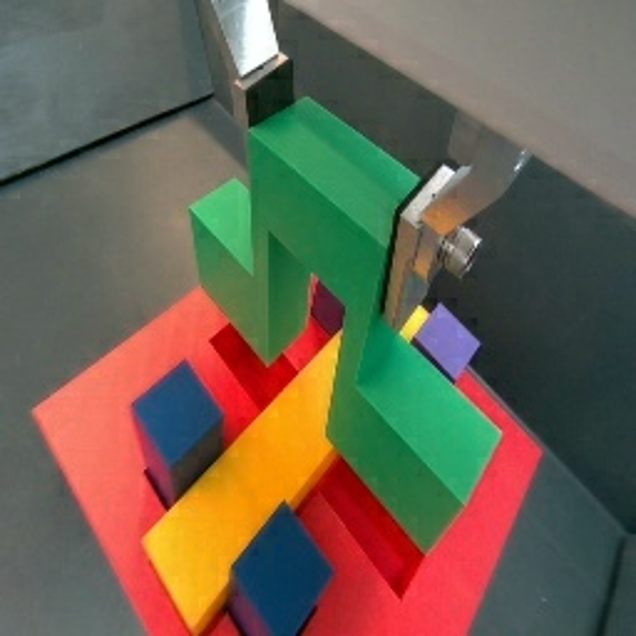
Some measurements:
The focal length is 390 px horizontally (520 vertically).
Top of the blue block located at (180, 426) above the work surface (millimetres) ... 109
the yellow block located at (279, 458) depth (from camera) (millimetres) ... 201
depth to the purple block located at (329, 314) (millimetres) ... 269
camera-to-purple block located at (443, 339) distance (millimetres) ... 224
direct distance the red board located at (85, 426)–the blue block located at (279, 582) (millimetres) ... 137
